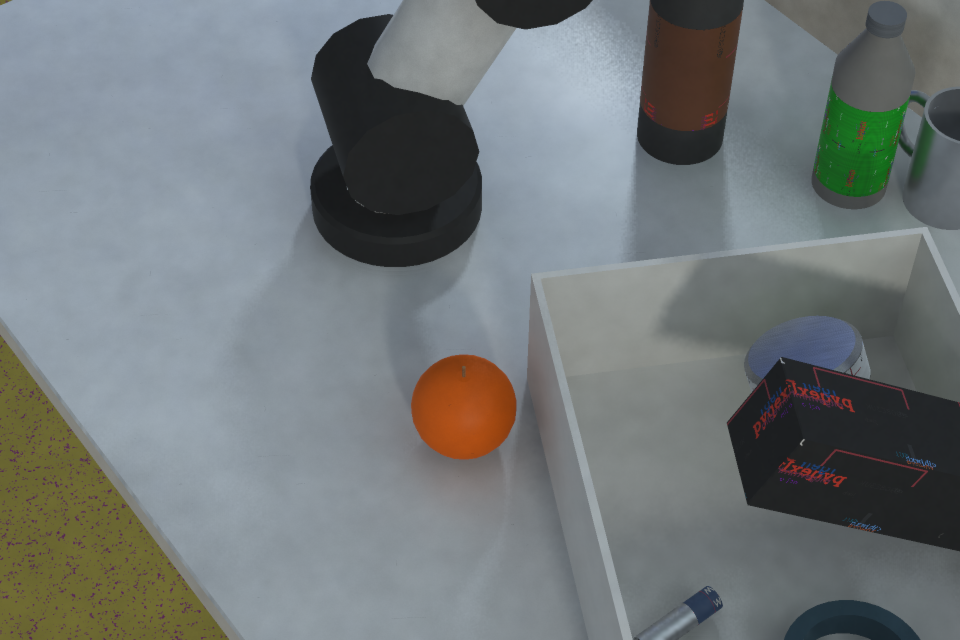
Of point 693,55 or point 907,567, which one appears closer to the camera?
point 907,567

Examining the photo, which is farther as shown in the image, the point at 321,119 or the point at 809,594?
the point at 321,119

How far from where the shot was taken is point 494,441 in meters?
1.28

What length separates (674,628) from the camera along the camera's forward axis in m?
1.20

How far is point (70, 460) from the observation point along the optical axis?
219.5 cm

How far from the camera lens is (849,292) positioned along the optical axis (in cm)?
134.6

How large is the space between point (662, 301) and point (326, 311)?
277 mm

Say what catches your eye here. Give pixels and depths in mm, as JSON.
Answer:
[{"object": "bottle", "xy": [865, 112], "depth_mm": 1411}]

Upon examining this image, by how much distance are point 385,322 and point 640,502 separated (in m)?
0.26

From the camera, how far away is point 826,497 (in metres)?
1.12

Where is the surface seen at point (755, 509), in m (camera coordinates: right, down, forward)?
(0.201, 0.138, 1.285)

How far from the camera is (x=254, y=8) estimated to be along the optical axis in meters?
1.66

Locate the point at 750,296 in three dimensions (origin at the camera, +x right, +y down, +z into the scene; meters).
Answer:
(0.204, -0.018, 1.330)

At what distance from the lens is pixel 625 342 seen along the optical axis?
1347 millimetres

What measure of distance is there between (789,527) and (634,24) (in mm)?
575

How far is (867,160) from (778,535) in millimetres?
354

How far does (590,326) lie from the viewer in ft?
4.35

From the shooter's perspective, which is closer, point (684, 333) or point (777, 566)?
point (777, 566)
